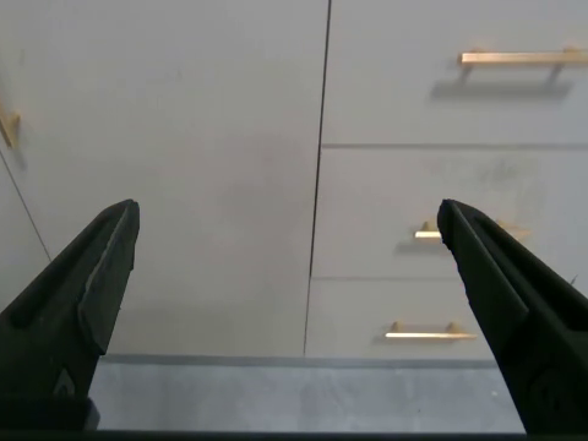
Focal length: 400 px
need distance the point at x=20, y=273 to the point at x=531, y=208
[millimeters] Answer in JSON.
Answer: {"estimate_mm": 732}
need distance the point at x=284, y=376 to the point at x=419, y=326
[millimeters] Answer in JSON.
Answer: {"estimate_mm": 270}
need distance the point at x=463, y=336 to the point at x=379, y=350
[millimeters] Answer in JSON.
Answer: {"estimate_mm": 138}
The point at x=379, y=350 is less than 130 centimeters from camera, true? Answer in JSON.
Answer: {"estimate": true}
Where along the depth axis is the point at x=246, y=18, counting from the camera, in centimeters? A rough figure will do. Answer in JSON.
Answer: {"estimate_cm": 37}
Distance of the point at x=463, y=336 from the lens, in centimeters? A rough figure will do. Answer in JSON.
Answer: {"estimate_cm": 66}
